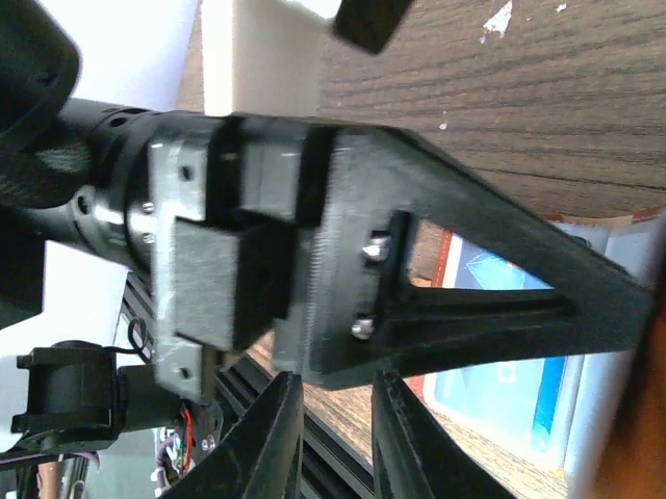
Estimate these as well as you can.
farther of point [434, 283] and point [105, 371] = point [105, 371]
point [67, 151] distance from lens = 118mm
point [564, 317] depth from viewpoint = 96mm
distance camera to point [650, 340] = 140mm
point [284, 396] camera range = 79mm
